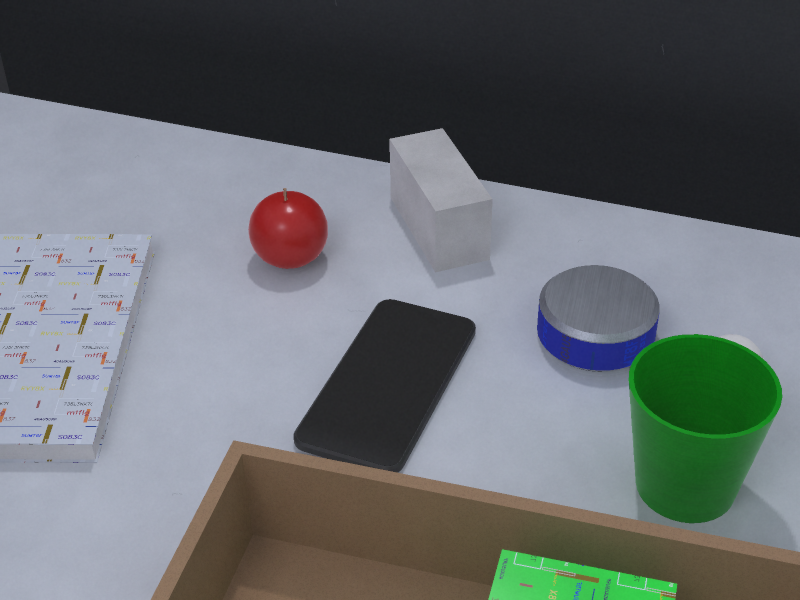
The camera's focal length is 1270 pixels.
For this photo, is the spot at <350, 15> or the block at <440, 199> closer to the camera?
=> the block at <440, 199>
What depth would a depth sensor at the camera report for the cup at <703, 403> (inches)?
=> Around 31.9 inches.
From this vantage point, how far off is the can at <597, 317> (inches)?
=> That's 34.9 inches.
